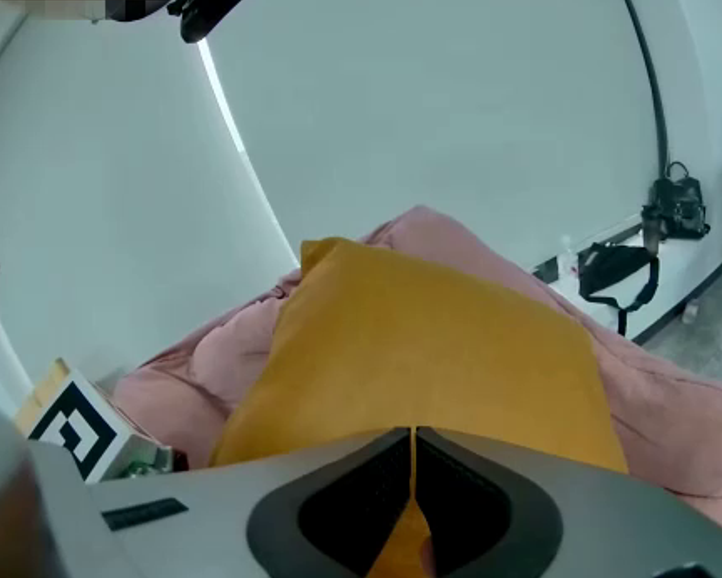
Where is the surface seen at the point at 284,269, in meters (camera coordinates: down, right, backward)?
(-0.062, -0.245, -0.824)

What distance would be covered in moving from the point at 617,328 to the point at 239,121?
4.377 feet

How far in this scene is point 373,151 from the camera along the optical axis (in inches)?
25.10

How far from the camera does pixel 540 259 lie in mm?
769

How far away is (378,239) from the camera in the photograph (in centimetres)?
48.0

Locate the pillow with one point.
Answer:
(423, 351)

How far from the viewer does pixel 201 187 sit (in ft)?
2.323

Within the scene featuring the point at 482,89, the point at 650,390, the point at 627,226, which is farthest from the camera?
the point at 627,226

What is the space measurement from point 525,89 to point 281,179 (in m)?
0.794

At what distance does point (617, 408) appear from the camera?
205 mm

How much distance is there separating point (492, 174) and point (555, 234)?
14.03 inches

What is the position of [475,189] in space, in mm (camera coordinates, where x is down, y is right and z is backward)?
(-308, 334, -681)

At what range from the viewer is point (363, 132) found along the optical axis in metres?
0.621

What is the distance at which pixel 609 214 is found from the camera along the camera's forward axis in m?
0.721

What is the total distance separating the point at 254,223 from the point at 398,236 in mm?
499

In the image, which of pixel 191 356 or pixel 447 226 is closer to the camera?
pixel 191 356

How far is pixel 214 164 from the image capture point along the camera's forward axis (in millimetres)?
692

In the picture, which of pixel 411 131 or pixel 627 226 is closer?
pixel 411 131
